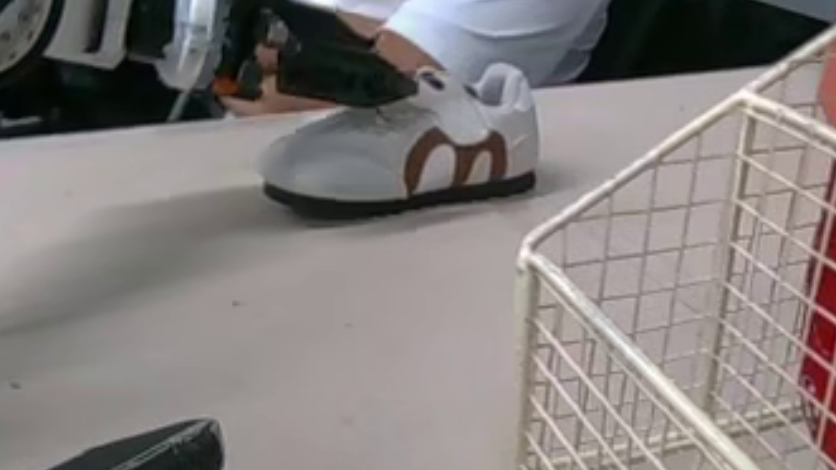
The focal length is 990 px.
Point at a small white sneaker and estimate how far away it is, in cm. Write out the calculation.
Position in the image: (450, 145)
Edges: (260, 166), (537, 122)
Span in the image = sqrt((537 - 260)^2 + (166 - 122)^2) = 280 px
Real span: about 15.0 cm
Distance = focal length * real span / span in the image = 990 * 15.0 / 280 = 53.0 cm
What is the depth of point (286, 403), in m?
0.373
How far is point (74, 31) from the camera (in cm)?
43.0
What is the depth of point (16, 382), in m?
0.378
